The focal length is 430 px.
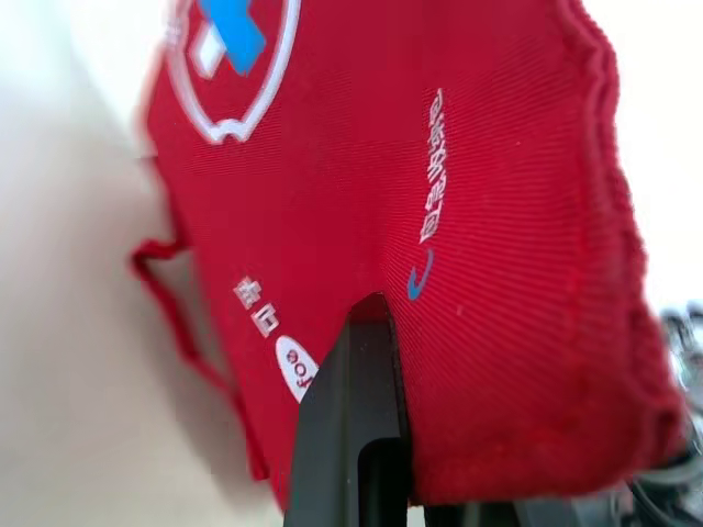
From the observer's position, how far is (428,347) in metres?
0.065

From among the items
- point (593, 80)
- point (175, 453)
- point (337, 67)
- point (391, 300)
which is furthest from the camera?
point (175, 453)

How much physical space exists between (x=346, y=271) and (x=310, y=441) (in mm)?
53

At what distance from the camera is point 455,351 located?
0.061m

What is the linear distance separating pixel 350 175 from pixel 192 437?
0.116 meters

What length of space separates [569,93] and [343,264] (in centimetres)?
6.6

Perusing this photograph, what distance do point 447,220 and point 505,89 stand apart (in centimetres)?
2.1

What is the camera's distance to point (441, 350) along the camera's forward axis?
6.3cm

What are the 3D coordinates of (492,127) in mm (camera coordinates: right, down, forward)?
(21, -21, 64)

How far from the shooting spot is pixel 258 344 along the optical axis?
0.467ft

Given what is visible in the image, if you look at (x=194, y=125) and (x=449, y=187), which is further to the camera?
(x=194, y=125)

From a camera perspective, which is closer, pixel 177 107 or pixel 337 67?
pixel 337 67

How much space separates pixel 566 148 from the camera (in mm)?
55

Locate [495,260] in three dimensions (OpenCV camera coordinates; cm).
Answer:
(1.9, -0.1, 5.8)

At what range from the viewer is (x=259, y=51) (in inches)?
5.05

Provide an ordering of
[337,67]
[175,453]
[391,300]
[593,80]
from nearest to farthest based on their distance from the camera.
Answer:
[593,80]
[391,300]
[337,67]
[175,453]

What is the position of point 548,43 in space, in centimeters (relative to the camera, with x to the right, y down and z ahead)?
(2.7, -3.1, 5.9)

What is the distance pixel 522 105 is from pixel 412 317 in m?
0.036

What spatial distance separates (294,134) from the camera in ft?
0.399

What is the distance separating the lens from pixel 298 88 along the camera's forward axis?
118 millimetres

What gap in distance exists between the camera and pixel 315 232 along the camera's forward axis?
11.7 cm

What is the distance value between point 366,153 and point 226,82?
6.6 centimetres

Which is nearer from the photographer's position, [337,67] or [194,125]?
[337,67]
